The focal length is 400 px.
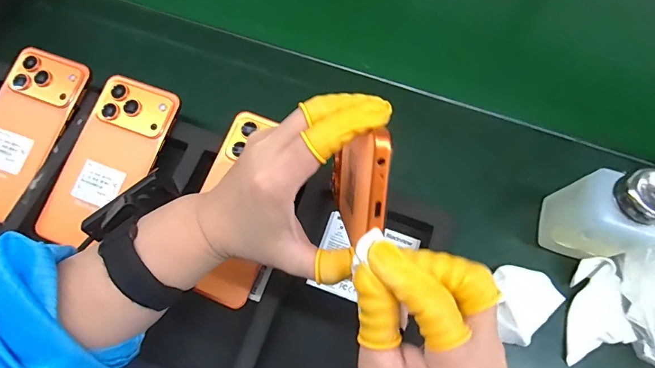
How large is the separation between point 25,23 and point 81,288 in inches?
14.45

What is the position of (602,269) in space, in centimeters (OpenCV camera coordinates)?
(23.8, 7.4, 36.7)

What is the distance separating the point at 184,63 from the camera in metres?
0.435

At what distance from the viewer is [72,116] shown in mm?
366

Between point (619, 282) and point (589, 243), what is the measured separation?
0.059 metres

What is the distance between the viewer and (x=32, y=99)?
14.39 inches

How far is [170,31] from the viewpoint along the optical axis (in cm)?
45.4

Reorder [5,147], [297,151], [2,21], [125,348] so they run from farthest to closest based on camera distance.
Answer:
[2,21] → [5,147] → [125,348] → [297,151]

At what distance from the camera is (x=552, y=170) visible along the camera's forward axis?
40.8cm

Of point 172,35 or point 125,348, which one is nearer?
point 125,348

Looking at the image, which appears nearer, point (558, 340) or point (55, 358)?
point (55, 358)

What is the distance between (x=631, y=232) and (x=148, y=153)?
39.9 cm

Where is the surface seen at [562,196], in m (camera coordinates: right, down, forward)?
(0.204, 0.011, 0.368)

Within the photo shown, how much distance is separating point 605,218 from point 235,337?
305mm

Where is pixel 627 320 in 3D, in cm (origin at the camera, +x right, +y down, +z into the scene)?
(25.5, 11.7, 36.2)

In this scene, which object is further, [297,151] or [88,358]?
[88,358]

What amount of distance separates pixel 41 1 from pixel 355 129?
0.456 meters

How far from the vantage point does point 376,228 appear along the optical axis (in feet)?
0.638

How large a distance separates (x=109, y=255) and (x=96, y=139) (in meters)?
0.161

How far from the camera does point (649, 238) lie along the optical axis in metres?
0.317

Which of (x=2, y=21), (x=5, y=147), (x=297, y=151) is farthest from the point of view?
(x=2, y=21)

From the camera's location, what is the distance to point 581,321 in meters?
0.360

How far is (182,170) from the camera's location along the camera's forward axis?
35.6 cm
